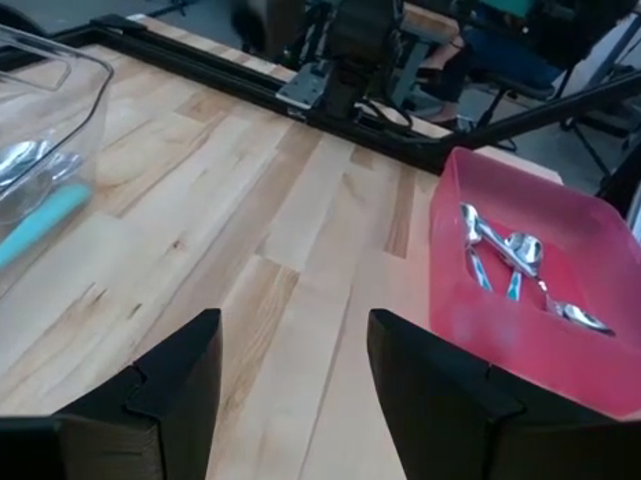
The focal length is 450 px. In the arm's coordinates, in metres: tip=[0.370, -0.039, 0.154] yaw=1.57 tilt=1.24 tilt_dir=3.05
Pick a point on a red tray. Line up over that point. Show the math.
Red tray: at (618, 373)
Where the gripper would land: below the image
Offset right in the image ≈ 0.287 m
Offset up in the image ≈ 0.115 m
Image right, in the arm's axes = (cos(yaw), sin(yaw)) = (cos(1.57), sin(1.57)) = (0.001, 1.000)
Image up, in the arm's axes = (-sin(yaw), cos(yaw)) = (-1.000, 0.001)
Move = offset right * image right + offset up * image up = 0.287 * (0.001, 1.000) + 0.115 * (-1.000, 0.001) = (-0.115, 0.287) m
Goal = tip + move = (0.370, -0.039) + (-0.115, 0.287) = (0.255, 0.248) m
Distance to move = sqrt((-0.115)^2 + 0.287^2) = 0.309 m
Lined up before moving (within 0.02 m)? 0.309 >= 0.02, so no
